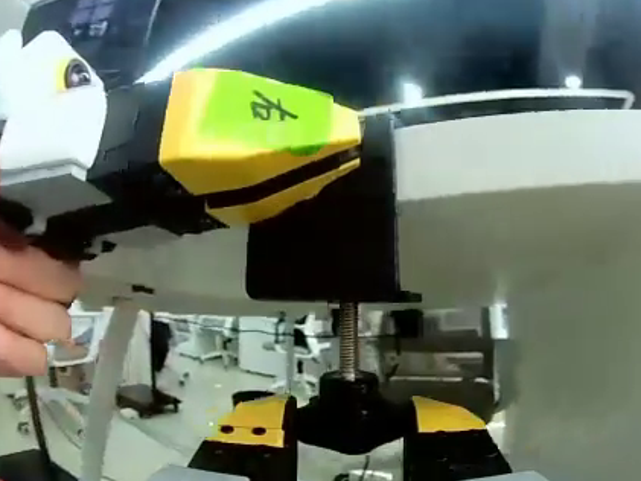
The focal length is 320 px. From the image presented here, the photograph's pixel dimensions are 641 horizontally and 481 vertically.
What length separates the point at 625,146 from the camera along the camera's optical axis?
0.056 m

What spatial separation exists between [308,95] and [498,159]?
0.053 metres

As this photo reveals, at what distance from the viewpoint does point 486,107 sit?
281.9 cm

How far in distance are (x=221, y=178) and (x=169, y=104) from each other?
2.2cm

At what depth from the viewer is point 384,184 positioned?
86 mm

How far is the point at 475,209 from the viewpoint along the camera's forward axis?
3.36 inches

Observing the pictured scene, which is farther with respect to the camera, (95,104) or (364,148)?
(364,148)

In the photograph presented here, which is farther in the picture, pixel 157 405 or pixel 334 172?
pixel 157 405

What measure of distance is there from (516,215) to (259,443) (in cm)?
10.0

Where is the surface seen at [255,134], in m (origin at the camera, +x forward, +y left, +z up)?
(0.067, 0.015, 0.023)

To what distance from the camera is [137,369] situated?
6.061ft

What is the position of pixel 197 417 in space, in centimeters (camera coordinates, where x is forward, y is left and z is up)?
(167.2, 79.2, -108.3)

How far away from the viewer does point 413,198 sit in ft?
0.278

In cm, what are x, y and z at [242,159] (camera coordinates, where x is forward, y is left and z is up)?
(6.6, 1.7, 1.7)

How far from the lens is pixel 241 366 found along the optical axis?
3142 mm

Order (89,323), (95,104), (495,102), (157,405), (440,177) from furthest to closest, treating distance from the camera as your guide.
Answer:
(495,102), (157,405), (89,323), (440,177), (95,104)

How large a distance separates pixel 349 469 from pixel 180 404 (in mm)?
1340

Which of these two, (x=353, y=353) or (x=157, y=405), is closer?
(x=353, y=353)

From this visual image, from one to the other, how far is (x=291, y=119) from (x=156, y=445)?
1.722m

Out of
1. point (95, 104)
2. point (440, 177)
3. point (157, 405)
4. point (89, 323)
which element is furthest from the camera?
point (157, 405)

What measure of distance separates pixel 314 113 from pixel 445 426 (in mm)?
91

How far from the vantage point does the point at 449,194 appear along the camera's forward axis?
0.263 ft

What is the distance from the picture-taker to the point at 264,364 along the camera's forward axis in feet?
9.527
